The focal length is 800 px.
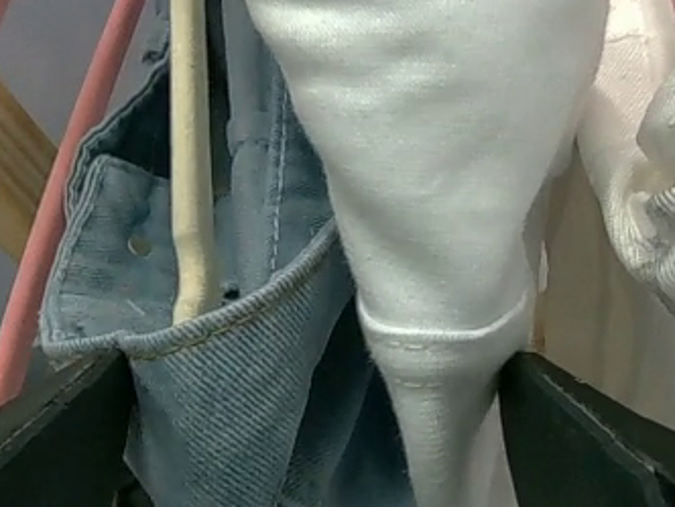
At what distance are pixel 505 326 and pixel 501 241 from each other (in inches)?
0.61

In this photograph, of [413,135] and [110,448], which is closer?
[413,135]

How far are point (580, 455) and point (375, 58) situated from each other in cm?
5.8

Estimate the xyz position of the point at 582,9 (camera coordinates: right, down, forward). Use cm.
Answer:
(3.3, -3.3, 10.8)

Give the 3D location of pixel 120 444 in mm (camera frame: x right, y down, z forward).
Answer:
(-38, 34, 141)

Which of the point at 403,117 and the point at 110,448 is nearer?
the point at 403,117

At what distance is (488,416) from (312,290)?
3.9 cm

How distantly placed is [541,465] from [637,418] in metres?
0.020

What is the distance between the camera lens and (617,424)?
0.100 metres

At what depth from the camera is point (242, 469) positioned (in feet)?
0.456

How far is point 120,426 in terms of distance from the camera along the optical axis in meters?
0.140

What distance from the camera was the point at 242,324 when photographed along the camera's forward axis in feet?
0.422

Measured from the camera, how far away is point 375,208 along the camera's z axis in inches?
4.69

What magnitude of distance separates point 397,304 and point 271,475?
0.135 ft

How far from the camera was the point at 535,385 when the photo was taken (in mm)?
123

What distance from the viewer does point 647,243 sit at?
0.127 m

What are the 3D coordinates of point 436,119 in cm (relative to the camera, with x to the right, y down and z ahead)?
(1.4, -1.9, 11.2)

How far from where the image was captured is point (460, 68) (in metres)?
0.108

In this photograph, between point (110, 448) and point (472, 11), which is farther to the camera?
point (110, 448)

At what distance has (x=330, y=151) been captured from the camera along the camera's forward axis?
11.7 centimetres

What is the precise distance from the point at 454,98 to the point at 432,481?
0.068 metres
